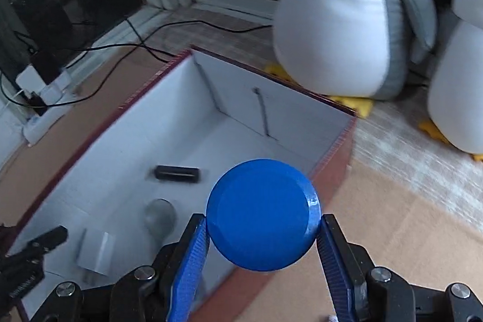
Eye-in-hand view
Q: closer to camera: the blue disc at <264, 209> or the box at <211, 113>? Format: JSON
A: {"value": "blue disc"}
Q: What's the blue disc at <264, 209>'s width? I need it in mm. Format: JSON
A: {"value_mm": 48}
